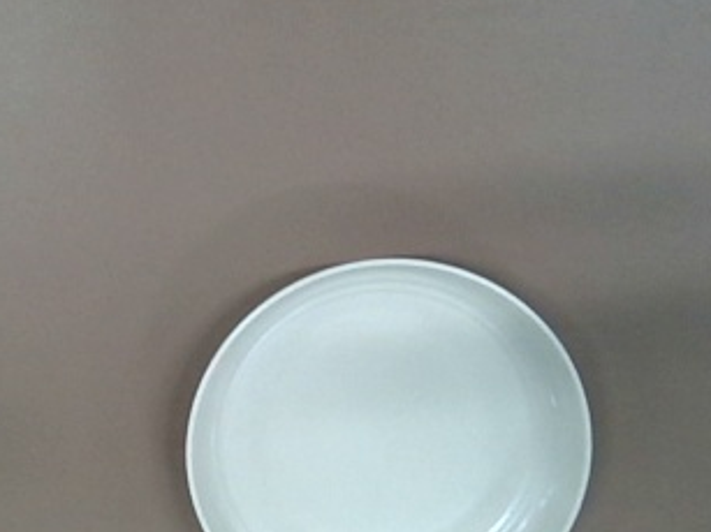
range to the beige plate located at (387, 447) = 18.6 inches
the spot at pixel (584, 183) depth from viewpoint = 18.1 inches
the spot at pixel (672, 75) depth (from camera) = 17.9 inches
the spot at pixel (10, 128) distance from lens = 16.5 inches
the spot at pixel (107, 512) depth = 18.3 inches
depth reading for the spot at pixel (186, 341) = 17.8 inches
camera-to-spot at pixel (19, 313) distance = 17.3 inches
